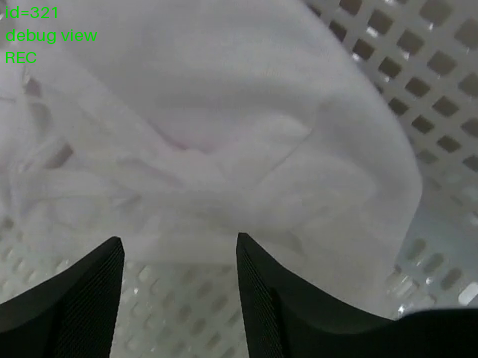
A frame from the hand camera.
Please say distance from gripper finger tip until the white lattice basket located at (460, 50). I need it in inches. About 4.1 in straight-line.
